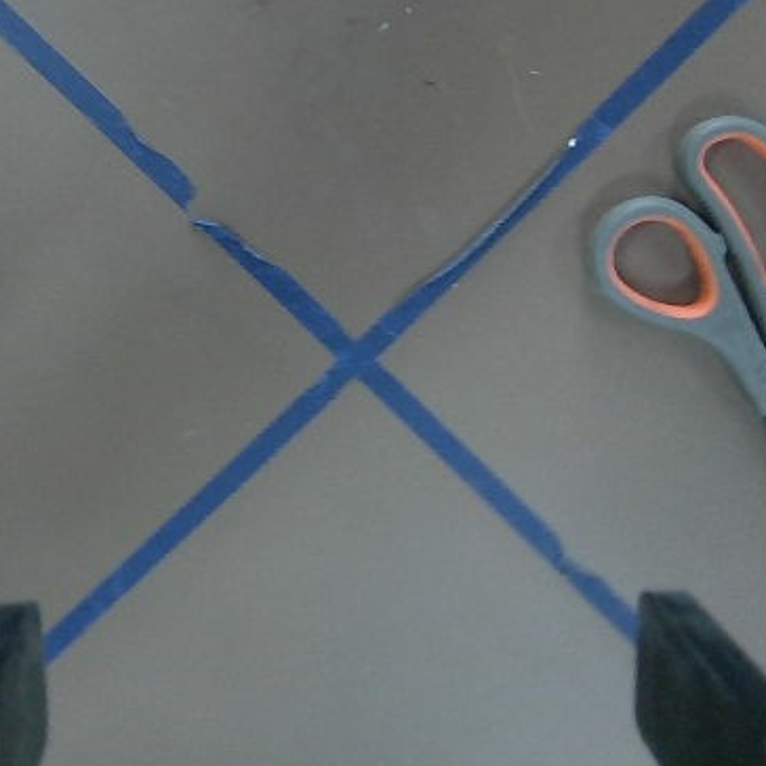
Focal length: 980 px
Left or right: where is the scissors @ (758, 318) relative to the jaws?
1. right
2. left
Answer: 1
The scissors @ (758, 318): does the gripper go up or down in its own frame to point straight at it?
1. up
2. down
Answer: 1
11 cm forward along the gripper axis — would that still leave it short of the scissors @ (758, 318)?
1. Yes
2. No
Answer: 1
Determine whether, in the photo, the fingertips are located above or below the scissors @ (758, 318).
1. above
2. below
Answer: 2
